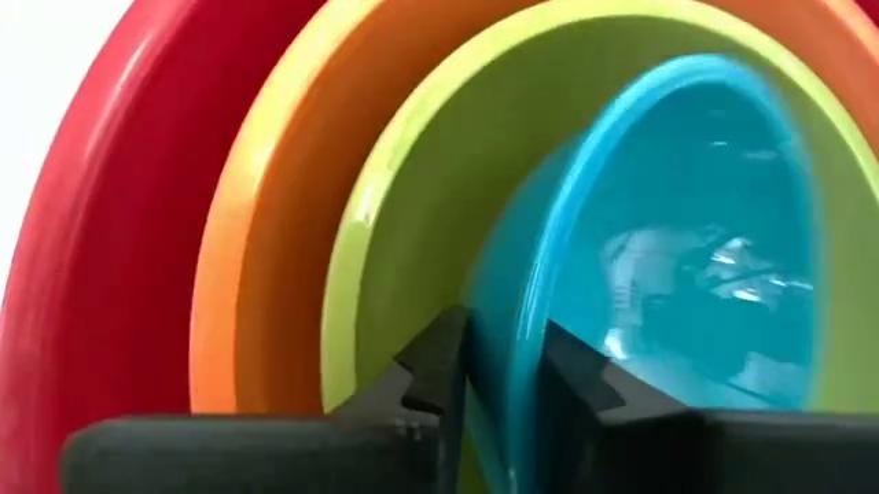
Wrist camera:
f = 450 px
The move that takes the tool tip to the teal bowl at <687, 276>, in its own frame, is 0.065 m right, 0.001 m up and 0.027 m forward.
